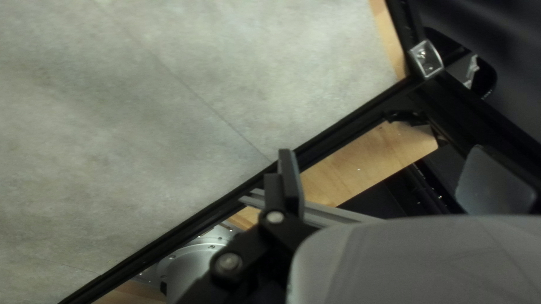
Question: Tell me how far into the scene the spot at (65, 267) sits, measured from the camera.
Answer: 39.8cm

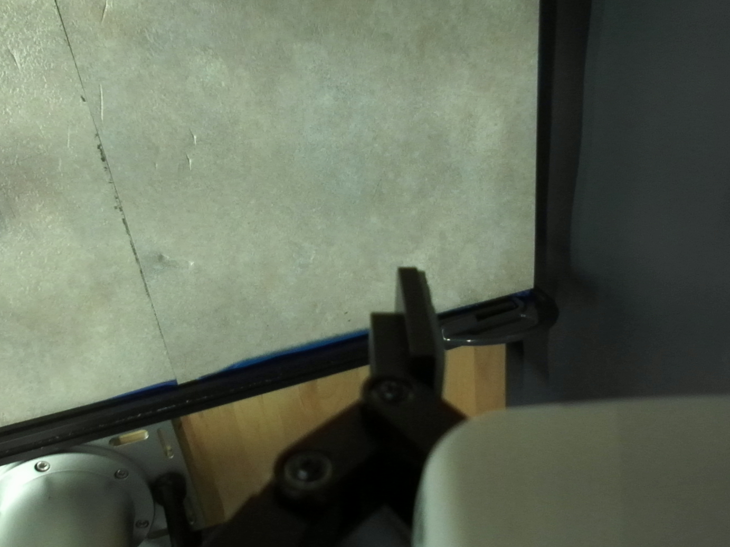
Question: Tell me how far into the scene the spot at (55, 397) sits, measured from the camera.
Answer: 40.3cm

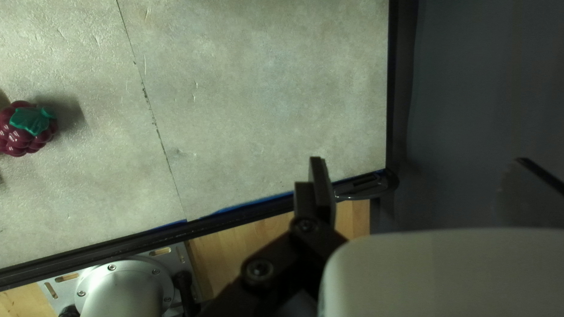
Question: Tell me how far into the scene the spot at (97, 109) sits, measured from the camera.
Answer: 34.6cm

